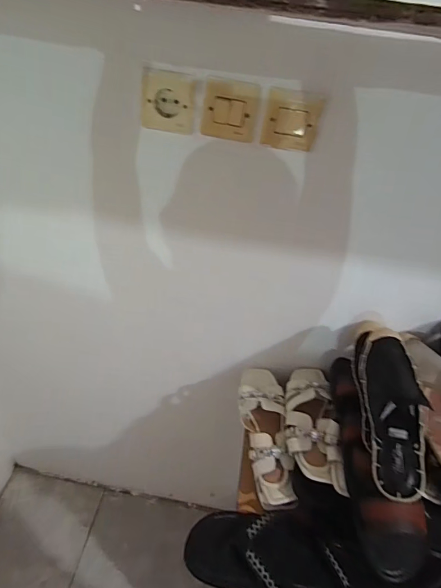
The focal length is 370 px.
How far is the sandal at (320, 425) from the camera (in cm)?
71.3
